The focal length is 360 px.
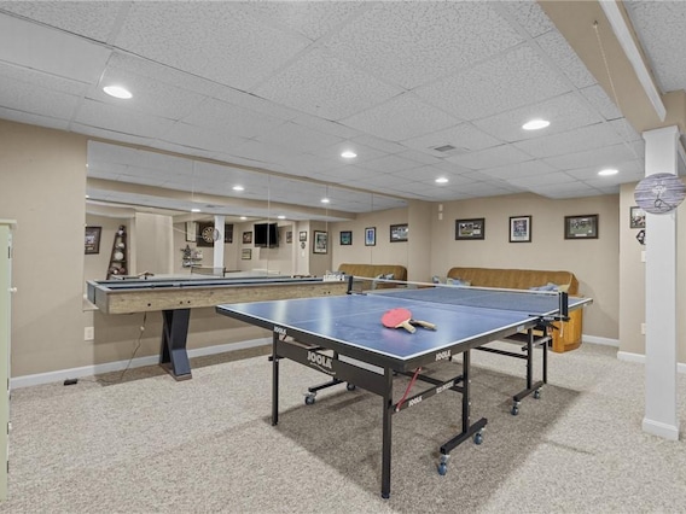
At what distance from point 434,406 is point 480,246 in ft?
14.9

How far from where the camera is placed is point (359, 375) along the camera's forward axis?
194 cm

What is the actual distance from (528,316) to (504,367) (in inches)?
75.8

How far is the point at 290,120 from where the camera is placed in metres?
3.03

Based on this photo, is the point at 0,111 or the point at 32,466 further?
the point at 0,111

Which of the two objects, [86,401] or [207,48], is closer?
[207,48]

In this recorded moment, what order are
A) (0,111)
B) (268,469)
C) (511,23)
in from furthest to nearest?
(0,111), (268,469), (511,23)

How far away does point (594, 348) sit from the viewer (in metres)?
5.26

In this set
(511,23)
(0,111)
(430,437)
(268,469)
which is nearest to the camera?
(511,23)

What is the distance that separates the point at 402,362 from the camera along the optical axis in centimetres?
146

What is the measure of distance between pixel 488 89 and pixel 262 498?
108 inches

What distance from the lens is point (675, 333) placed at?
2.51 metres

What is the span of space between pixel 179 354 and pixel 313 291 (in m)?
1.71

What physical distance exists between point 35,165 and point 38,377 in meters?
1.92

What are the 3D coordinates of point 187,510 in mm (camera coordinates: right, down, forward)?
(-739, 1210, 1721)

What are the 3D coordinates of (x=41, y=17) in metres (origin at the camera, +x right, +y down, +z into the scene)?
(-1.45, -1.15, 1.74)

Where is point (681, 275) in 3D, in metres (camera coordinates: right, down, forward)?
(3.93, 0.22, 4.15)

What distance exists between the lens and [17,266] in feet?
10.5

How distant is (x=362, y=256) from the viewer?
6752mm

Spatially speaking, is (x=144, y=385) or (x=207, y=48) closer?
(x=207, y=48)

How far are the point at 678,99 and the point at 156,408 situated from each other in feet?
14.6

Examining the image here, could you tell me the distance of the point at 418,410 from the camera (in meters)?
2.88

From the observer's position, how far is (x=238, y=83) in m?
2.38
